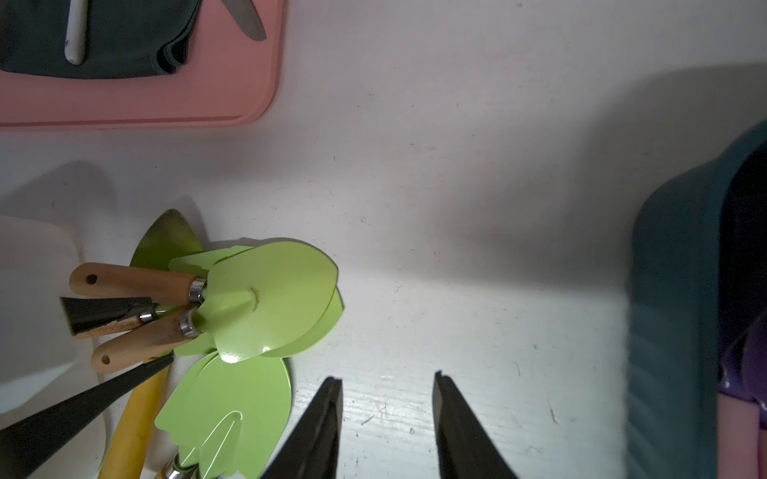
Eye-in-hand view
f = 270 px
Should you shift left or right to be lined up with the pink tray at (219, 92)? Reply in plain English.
Left, I think.
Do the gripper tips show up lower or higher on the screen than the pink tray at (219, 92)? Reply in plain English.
In the photo, the gripper tips appear lower than the pink tray at (219, 92).
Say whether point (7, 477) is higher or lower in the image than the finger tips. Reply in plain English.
Point (7, 477) is lower in the image.
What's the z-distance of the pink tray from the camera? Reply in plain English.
About 230 millimetres.
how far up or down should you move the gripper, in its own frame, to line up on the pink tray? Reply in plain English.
Shift 89 millimetres up to line up.
